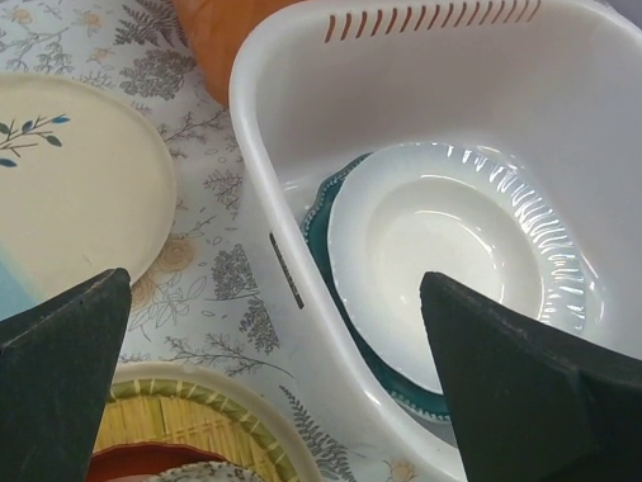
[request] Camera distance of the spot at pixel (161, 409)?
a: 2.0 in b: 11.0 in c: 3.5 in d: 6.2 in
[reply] b: 11.0 in
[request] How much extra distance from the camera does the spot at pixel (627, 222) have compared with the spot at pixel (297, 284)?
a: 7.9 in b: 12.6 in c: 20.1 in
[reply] a: 7.9 in
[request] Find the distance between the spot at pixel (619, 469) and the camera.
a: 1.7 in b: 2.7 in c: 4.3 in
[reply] b: 2.7 in
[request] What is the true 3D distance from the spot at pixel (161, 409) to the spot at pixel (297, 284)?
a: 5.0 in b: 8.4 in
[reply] a: 5.0 in
